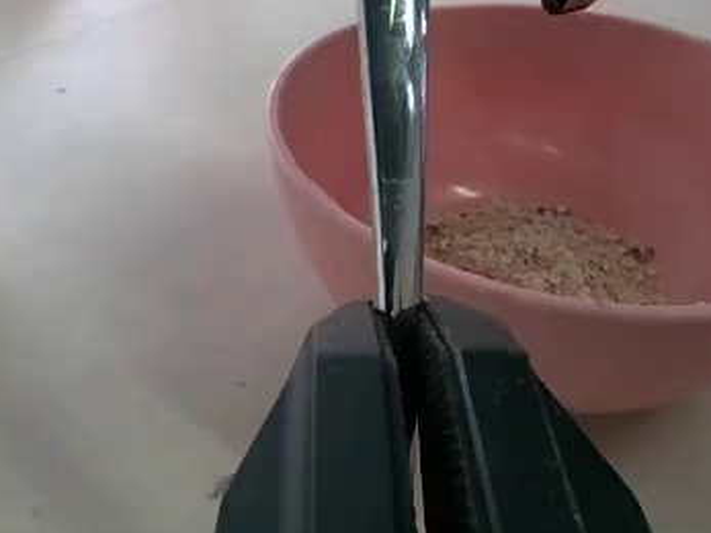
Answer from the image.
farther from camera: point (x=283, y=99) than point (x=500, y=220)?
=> nope
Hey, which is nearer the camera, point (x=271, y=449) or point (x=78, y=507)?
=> point (x=271, y=449)
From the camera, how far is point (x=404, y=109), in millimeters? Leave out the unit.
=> 97
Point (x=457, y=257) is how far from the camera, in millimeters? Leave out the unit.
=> 221
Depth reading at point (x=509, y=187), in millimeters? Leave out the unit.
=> 247
